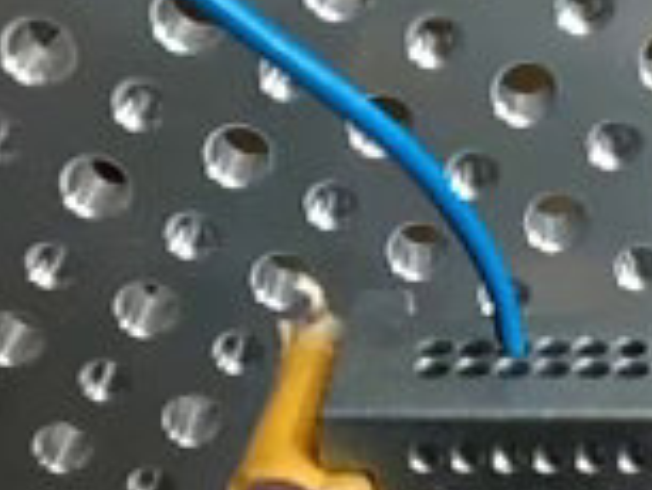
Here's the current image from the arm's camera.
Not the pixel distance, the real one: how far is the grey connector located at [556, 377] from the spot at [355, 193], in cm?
6.7 cm
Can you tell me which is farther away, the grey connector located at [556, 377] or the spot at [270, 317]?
Farther: the spot at [270, 317]
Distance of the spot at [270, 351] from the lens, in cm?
Roughly 19.2 cm.
